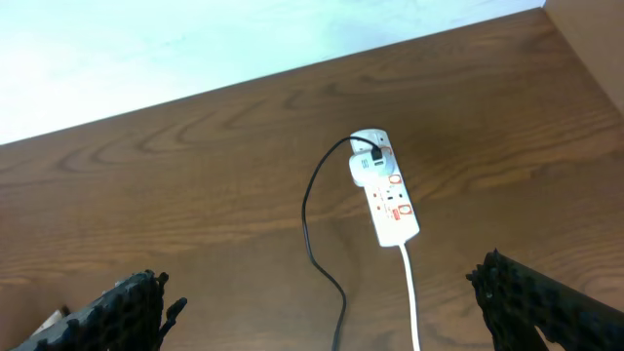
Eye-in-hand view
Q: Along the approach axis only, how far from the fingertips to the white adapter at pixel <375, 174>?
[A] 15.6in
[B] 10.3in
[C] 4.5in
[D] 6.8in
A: A
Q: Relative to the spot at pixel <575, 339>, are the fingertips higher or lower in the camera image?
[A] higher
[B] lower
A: A
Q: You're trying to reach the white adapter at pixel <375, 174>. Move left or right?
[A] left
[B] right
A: B
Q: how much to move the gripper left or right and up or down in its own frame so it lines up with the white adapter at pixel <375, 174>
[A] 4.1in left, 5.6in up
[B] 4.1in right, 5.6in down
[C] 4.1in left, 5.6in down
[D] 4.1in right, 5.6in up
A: B
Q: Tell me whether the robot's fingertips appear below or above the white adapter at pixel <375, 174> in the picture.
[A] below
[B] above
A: A
